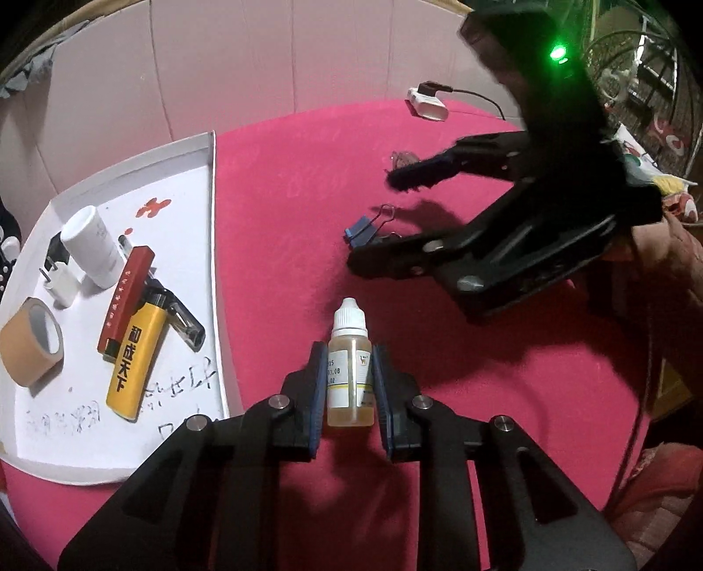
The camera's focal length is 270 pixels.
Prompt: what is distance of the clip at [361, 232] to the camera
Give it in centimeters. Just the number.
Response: 18.8

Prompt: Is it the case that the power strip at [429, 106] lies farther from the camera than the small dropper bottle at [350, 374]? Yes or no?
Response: yes

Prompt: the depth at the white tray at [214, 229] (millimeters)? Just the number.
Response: 143

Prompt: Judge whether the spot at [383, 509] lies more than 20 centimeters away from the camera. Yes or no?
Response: no

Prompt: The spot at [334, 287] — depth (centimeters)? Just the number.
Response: 16.9

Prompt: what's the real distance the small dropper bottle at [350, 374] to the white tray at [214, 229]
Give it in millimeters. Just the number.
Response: 112

